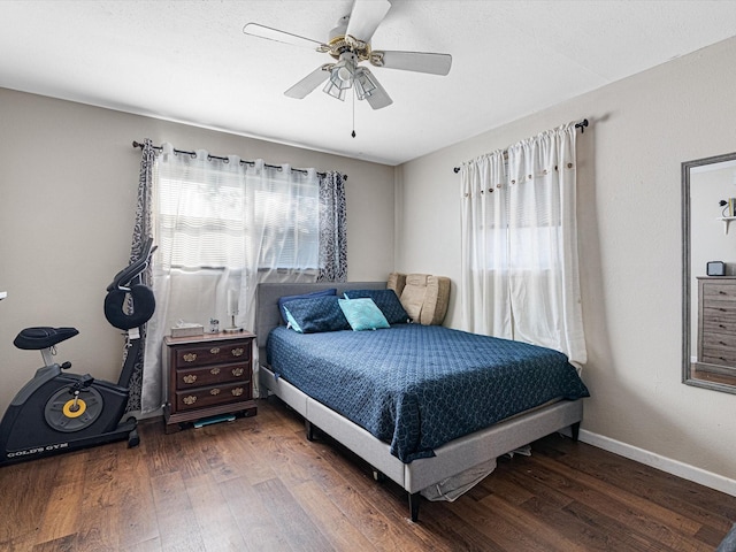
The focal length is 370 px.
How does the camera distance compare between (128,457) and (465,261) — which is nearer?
(128,457)

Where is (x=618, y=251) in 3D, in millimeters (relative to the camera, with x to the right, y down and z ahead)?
(1739, -172, 2600)

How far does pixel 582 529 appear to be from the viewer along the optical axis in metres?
1.82

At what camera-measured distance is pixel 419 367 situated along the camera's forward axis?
2.19 m

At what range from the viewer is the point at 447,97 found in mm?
2883

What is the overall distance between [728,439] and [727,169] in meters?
1.55

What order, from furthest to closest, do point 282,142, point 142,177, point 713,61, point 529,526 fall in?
point 282,142, point 142,177, point 713,61, point 529,526

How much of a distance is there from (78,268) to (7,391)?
99cm

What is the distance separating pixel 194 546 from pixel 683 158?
3.42m

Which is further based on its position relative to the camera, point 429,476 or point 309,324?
point 309,324

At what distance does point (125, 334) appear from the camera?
3.01 meters

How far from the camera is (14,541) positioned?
172 cm

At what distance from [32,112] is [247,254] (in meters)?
1.88

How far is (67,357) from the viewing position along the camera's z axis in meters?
2.92

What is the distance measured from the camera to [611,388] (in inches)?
104

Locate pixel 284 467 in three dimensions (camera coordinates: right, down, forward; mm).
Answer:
(-536, 1230, 2402)

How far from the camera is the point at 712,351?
2213mm

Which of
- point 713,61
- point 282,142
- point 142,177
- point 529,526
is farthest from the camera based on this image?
point 282,142

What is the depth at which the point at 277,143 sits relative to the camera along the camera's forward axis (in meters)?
3.87

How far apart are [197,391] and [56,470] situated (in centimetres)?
93

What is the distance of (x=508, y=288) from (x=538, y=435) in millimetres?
1248

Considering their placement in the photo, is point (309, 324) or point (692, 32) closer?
point (692, 32)

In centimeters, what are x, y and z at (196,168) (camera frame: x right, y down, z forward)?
(-155, -97, 338)
